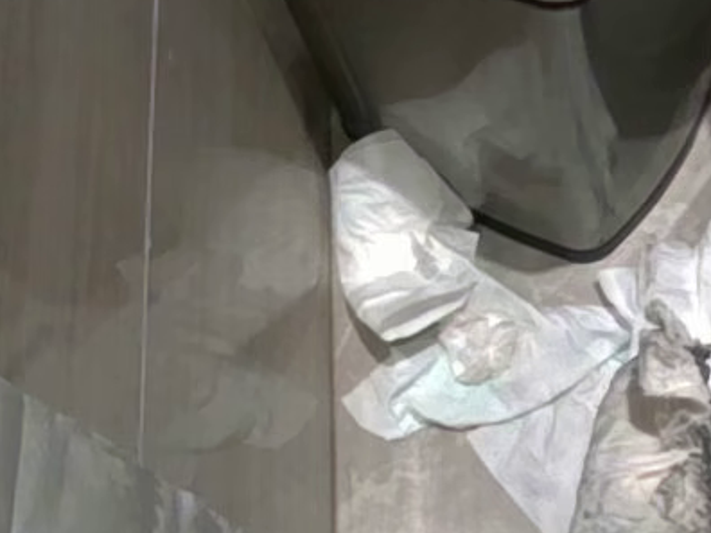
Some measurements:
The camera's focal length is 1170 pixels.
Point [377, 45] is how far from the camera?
64.0cm

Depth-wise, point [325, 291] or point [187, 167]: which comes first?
point [187, 167]

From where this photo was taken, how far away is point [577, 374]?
71.2cm

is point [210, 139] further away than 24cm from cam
yes

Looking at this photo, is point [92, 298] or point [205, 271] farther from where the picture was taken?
point [205, 271]

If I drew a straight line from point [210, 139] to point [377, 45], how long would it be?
10.8cm

